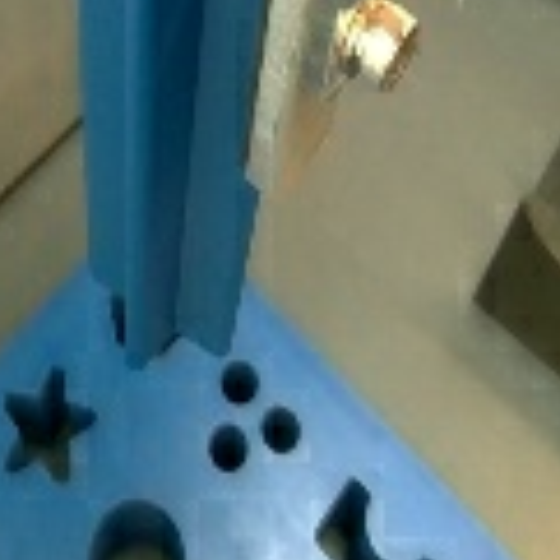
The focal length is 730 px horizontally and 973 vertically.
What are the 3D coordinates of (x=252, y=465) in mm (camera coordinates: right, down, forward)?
(-14, 65, 347)

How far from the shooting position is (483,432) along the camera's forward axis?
1.402 ft

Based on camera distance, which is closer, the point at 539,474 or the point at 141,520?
the point at 141,520

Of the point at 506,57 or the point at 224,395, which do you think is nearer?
the point at 224,395

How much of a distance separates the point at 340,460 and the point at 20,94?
0.260 m

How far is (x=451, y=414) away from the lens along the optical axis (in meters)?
0.429

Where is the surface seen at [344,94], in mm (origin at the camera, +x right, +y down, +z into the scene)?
(44, -98, 521)

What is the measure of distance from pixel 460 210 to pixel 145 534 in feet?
0.848

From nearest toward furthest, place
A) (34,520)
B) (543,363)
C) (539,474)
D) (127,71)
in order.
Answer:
(127,71) → (34,520) → (539,474) → (543,363)

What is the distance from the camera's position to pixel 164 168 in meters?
0.139

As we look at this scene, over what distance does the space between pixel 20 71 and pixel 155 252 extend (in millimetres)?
333

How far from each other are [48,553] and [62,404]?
65mm

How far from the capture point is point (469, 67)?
0.546m

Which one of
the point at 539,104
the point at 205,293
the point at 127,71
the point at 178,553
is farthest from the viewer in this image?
the point at 539,104

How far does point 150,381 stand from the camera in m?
0.357

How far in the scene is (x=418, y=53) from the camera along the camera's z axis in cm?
54.6

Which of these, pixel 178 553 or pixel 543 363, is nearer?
pixel 178 553

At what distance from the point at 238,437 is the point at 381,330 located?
12.3cm

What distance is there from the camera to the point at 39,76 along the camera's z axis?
0.451 meters

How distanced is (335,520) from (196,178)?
0.250 m

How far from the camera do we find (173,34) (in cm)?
12.0

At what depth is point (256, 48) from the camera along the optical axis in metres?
0.121

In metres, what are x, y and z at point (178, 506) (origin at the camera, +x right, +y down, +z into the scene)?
(-0.047, 0.078, 0.334)
